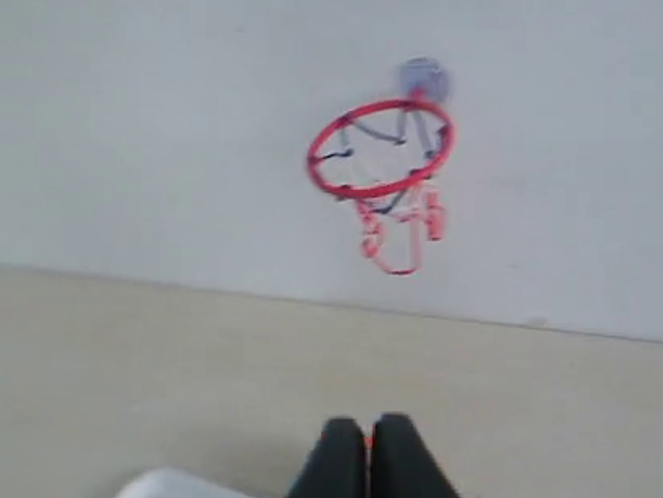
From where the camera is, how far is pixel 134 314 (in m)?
0.870

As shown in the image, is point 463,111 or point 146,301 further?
point 146,301

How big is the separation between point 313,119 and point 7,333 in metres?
0.466

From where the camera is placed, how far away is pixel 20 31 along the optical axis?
73.5 centimetres

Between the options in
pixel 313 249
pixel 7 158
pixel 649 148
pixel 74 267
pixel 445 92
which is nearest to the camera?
pixel 649 148

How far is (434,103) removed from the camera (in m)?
0.589

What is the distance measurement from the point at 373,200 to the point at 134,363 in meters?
0.306

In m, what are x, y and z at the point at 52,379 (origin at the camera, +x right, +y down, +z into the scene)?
(-0.277, 0.131, 0.805)

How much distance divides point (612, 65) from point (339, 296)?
0.342 metres

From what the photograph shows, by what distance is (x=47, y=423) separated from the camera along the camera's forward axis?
749mm

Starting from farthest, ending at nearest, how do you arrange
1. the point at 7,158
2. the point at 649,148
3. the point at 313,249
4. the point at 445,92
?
the point at 7,158 → the point at 313,249 → the point at 445,92 → the point at 649,148

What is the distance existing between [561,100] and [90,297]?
0.592 metres

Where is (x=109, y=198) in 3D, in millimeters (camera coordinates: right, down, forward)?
(-223, -51, 816)

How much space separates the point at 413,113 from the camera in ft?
1.976

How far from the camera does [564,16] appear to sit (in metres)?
0.512

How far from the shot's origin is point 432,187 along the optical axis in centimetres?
63.5

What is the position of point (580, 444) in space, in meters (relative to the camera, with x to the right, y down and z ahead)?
(0.186, 0.146, 0.583)

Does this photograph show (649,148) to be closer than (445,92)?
Yes

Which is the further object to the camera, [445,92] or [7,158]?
[7,158]

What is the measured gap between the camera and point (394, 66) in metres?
0.587

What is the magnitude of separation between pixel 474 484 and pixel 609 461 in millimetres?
99

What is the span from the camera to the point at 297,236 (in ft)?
2.408

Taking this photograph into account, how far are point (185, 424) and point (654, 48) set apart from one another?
1.584 feet
